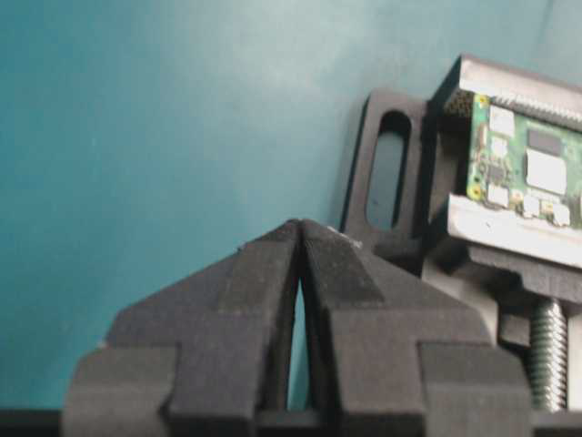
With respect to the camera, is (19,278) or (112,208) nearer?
(19,278)

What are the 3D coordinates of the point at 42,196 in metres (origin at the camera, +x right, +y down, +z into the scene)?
(-0.110, -0.009, 0.266)

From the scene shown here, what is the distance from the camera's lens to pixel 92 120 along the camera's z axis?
11.38 inches

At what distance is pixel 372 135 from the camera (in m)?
0.30

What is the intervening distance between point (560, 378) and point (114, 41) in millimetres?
269

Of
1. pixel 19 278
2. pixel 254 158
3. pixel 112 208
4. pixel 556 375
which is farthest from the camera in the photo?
pixel 254 158

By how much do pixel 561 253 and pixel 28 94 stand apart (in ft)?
0.85

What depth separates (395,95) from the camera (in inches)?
12.56

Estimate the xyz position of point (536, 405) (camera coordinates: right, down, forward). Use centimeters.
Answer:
(9.7, 7.2, 21.8)

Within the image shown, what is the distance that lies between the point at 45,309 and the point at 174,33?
168 millimetres

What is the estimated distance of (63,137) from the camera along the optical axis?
0.28 m

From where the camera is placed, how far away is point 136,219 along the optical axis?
269mm

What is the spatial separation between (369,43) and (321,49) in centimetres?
3.1

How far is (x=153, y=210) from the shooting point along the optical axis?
27.2 centimetres

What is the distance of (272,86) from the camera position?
319 millimetres

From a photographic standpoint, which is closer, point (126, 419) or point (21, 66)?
point (126, 419)

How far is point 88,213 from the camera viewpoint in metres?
0.27

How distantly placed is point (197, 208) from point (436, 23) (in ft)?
0.66

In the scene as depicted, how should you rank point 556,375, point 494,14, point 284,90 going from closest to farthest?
1. point 556,375
2. point 284,90
3. point 494,14

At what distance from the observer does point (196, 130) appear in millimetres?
297

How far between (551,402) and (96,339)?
7.13 inches

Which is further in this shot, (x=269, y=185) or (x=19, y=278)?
(x=269, y=185)

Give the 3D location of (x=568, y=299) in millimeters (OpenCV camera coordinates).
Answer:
(115, 34, 231)
